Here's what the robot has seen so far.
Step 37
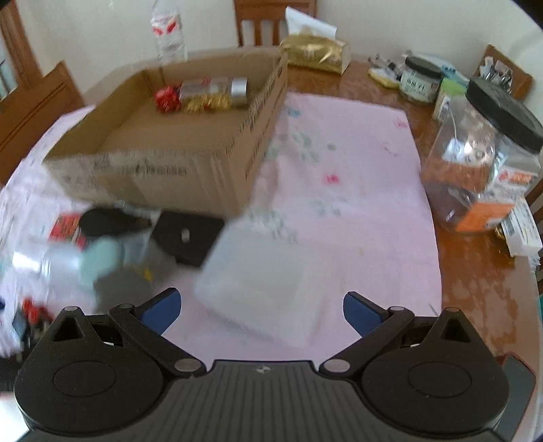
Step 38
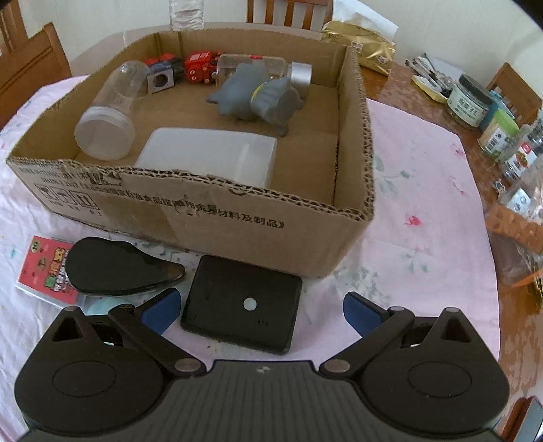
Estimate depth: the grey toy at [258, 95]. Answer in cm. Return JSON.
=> {"estimate_cm": 17.0}
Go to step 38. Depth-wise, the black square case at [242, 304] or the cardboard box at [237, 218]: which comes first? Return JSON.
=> {"estimate": "cardboard box"}
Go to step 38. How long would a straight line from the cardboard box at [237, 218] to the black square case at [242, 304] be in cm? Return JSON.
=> {"estimate_cm": 6.0}
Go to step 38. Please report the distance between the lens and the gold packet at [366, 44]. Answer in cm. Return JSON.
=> {"estimate_cm": 30.1}
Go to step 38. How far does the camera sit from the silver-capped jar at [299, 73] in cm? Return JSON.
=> {"estimate_cm": 20.4}
